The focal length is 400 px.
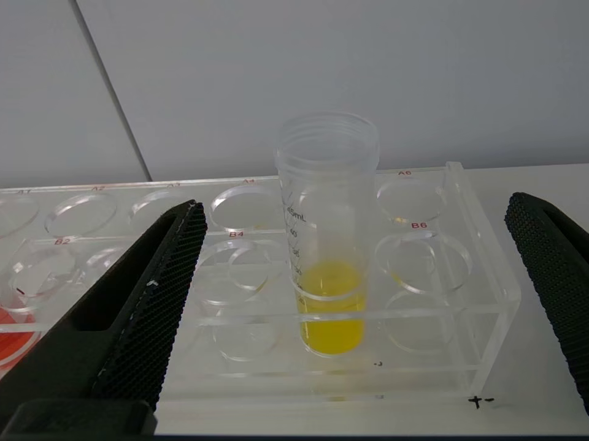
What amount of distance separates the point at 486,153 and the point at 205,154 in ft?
0.725

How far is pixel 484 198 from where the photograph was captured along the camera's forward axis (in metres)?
0.271

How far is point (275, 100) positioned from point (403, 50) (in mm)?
93

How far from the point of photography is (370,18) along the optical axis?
9.77 inches

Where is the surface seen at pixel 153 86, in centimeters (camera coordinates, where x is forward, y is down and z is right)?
(28.1, -9.2, -9.6)

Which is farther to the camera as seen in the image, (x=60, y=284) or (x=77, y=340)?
(x=60, y=284)

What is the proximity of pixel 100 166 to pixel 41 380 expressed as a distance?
0.290 meters

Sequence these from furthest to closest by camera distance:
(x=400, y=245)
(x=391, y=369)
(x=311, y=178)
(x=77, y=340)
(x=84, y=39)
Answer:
(x=84, y=39), (x=391, y=369), (x=400, y=245), (x=311, y=178), (x=77, y=340)

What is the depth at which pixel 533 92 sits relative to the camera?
274 mm

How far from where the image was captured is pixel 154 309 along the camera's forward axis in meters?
0.090

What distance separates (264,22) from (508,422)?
254 millimetres

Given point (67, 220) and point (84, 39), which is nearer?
point (67, 220)

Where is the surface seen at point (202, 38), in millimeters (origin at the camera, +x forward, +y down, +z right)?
(260, -116, -58)

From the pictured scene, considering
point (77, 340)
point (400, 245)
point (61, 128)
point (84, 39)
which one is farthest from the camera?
point (61, 128)

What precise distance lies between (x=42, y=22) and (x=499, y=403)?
0.330m

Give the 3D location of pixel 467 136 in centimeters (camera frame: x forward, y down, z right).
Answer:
(29.9, -6.5, 13.3)

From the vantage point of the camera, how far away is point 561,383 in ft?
0.558

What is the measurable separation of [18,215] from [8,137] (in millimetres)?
150

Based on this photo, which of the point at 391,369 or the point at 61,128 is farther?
the point at 61,128

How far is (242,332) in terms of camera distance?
0.193 meters

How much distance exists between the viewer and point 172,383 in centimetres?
19.2

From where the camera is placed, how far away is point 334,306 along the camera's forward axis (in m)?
0.136

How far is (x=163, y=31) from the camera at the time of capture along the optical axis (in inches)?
10.17
